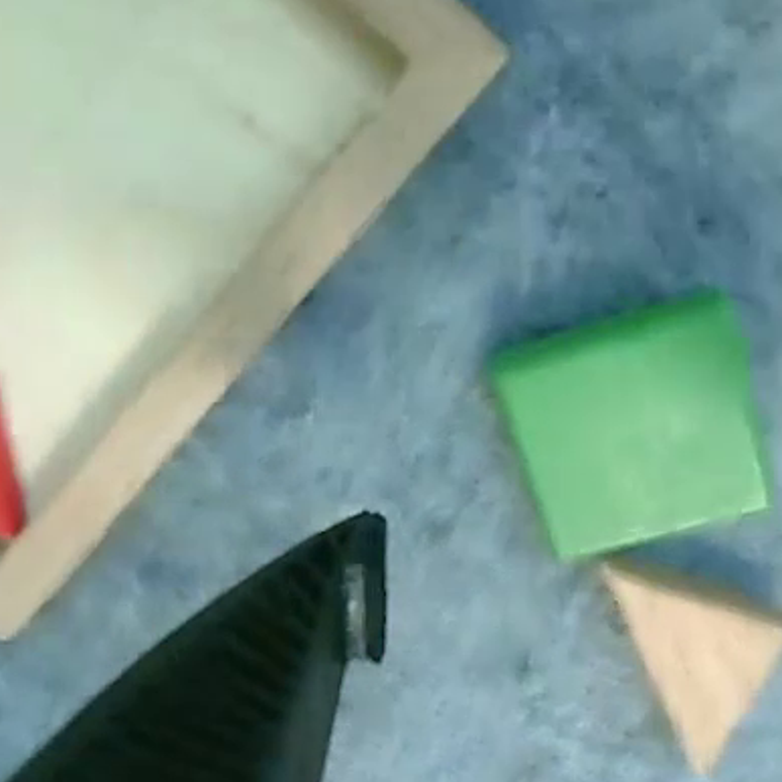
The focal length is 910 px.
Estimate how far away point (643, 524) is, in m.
0.140
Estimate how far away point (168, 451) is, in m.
0.136
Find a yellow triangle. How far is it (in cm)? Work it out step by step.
Pixel: (712, 647)
Edge pixels: (649, 672), (776, 614)
Span in the image = √((776 − 649)² + (672 − 614)²) = 140 px
Physical span ≈ 2.3 cm
Distance from the camera = focal length × physical span ÷ span in the image = 910 × 2.3 ÷ 140 = 14.9 cm
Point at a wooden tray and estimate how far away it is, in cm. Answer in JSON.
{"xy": [186, 81], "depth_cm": 12.5}
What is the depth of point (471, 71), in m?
0.119
